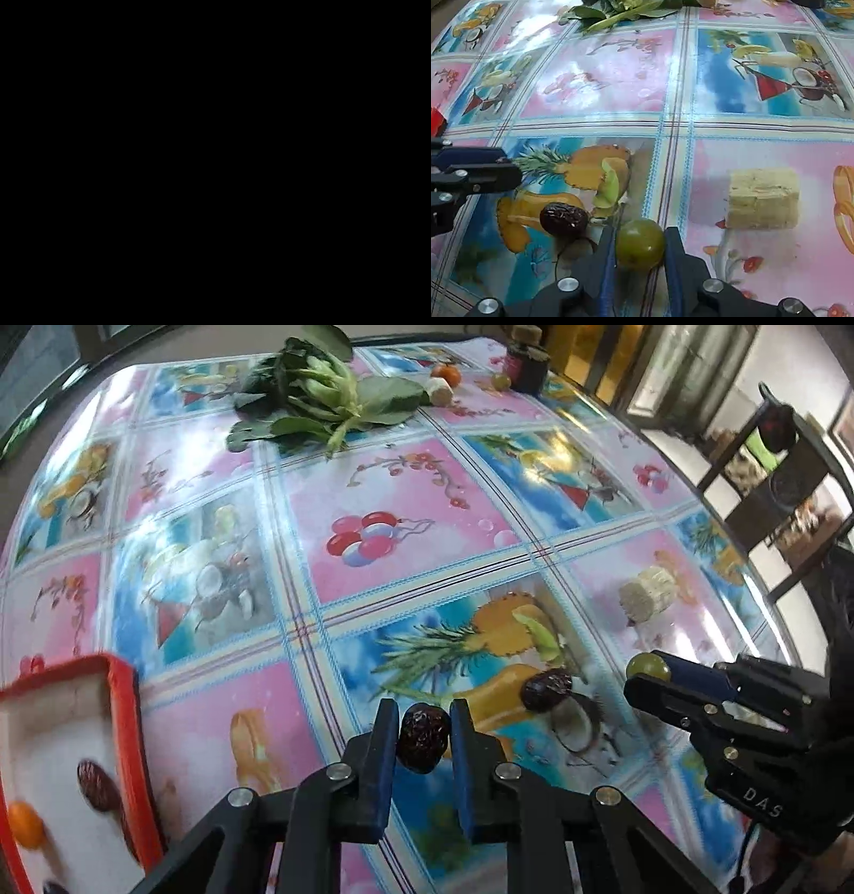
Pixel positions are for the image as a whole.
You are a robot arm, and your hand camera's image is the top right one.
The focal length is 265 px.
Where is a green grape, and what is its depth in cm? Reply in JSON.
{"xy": [641, 245], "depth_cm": 10.8}
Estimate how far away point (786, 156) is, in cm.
13.9
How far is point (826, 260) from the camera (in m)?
0.102
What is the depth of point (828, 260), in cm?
10.1
